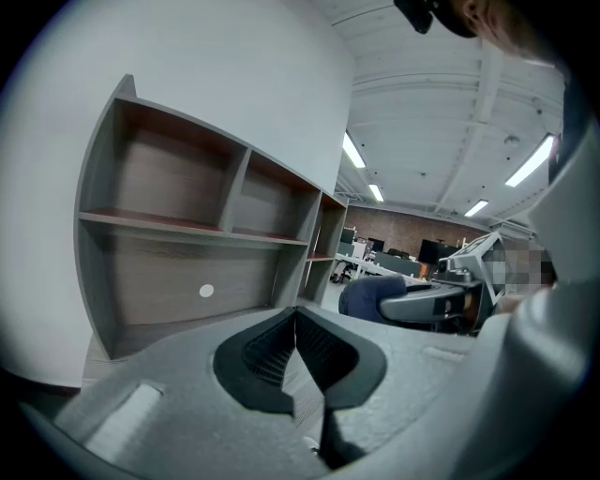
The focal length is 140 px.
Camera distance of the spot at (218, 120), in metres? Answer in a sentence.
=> The distance from the camera to the spot at (218, 120) is 0.318 m.
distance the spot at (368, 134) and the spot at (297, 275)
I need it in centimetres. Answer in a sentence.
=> Measured in 3D, the distance from the spot at (368, 134) to the spot at (297, 275) is 277.1 cm.
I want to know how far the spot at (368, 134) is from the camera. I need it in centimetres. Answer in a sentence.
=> From where the picture was taken, the spot at (368, 134) is about 203.3 cm away.
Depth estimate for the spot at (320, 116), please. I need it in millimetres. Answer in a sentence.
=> From where the picture was taken, the spot at (320, 116) is about 625 mm away.
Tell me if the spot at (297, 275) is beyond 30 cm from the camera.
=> yes
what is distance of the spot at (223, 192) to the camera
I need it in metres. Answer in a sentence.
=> From the viewpoint of this photo, the spot at (223, 192) is 0.352 m away.
